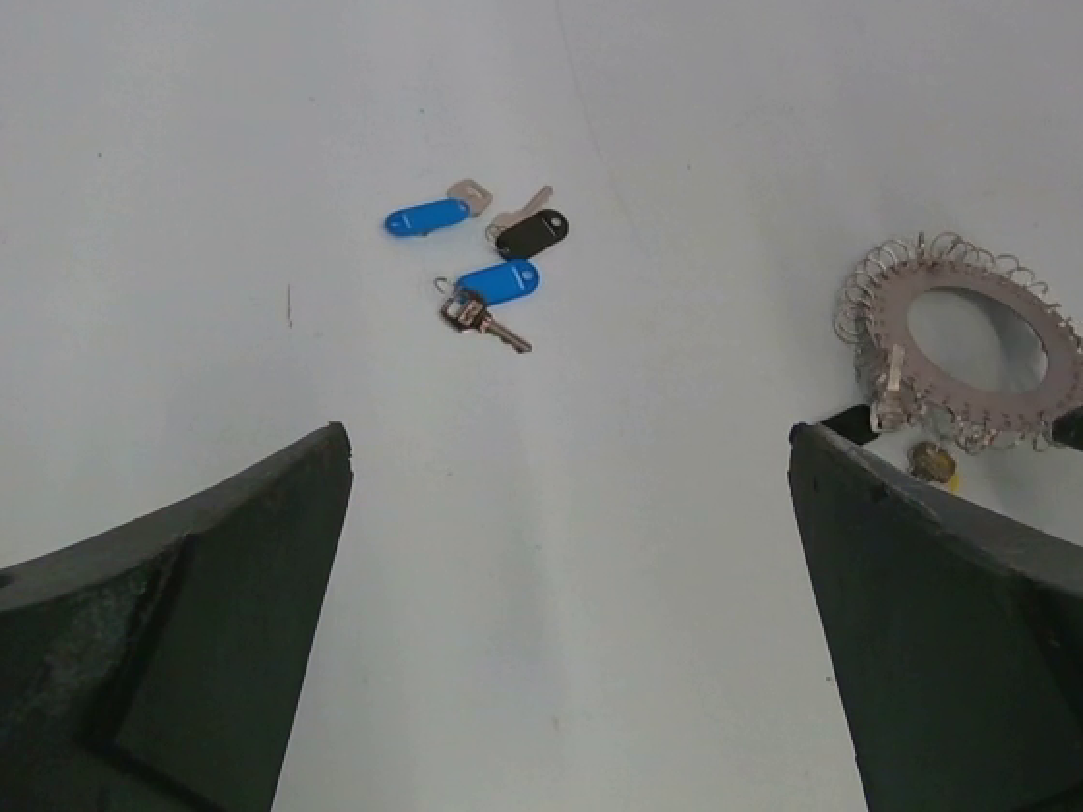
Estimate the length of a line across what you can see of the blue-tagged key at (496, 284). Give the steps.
Physical span ~ 3.8 cm
Endpoints: (472, 291), (537, 273)
Span in pixels = sqrt((537 - 472)**2 + (291 - 273)**2) = 67 px
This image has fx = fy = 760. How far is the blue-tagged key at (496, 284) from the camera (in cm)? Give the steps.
Distance = focal length * physical span / span in pixels = 760 * 3.8 / 67 = 43.1 cm
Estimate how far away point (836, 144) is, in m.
0.53
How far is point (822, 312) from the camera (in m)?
0.46
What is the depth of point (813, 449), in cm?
13.9
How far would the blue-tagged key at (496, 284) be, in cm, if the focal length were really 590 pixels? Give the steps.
Distance = focal length * physical span / span in pixels = 590 * 3.8 / 67 = 33.5 cm
